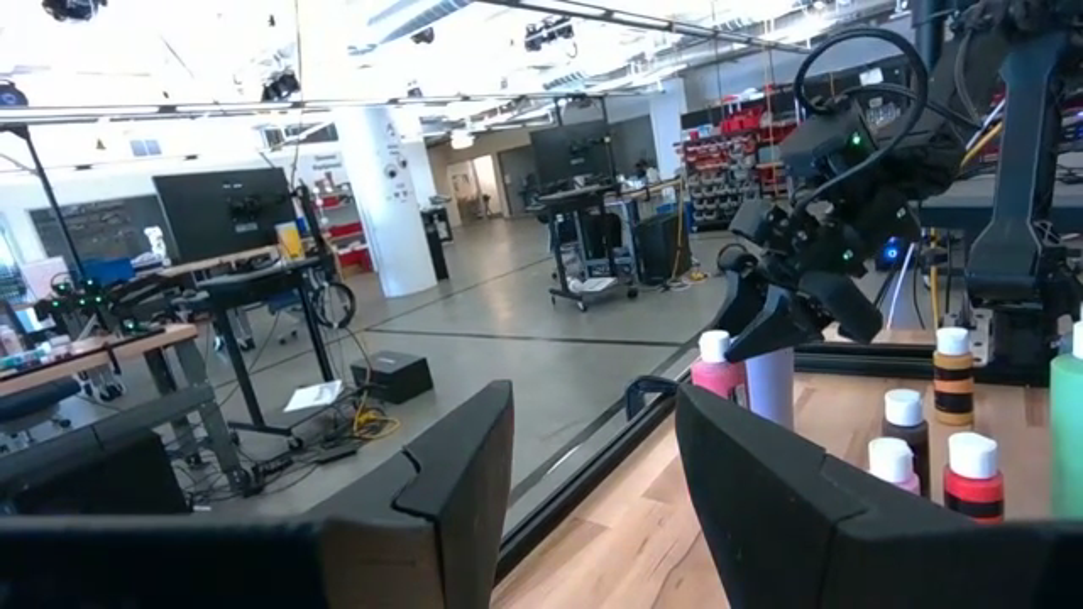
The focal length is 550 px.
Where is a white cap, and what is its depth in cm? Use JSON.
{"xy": [972, 449], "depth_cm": 37.2}
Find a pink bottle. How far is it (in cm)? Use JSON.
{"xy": [716, 374], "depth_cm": 49.0}
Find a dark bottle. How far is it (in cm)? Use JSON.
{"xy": [904, 422], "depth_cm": 42.6}
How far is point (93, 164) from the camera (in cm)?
419.0
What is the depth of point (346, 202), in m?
5.429
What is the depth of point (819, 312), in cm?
44.0
